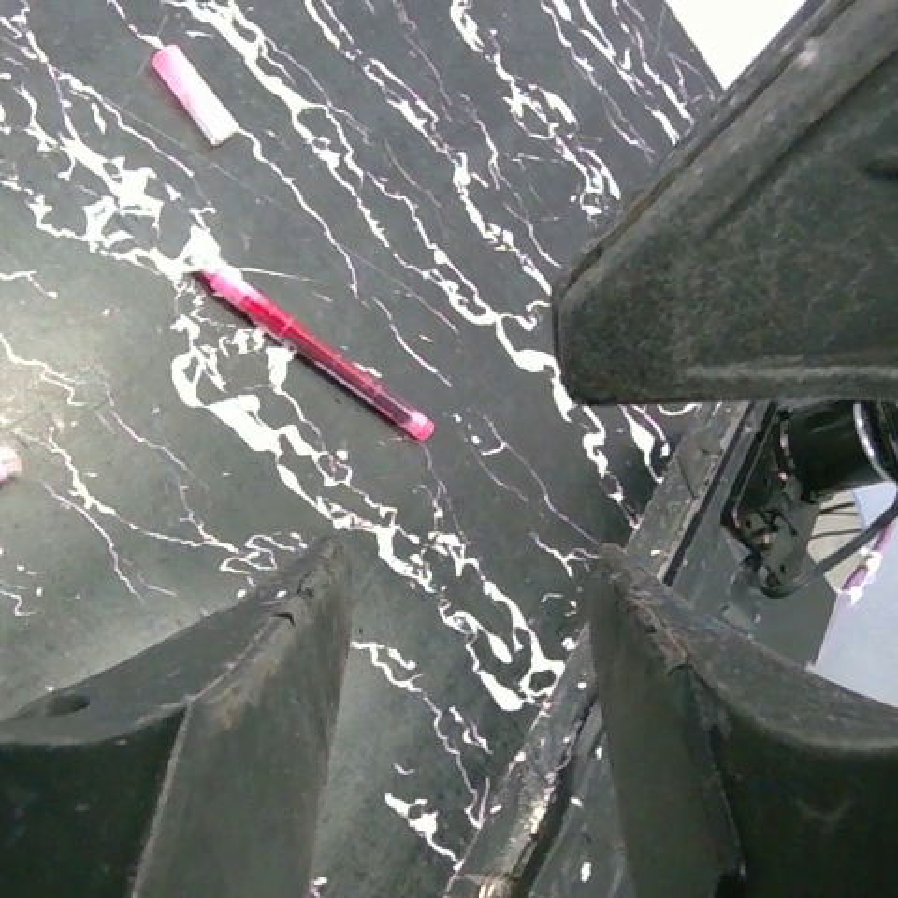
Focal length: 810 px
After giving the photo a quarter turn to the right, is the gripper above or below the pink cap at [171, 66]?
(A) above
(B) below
(B) below

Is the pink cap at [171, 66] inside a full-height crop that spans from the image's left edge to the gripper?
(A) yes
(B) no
(A) yes

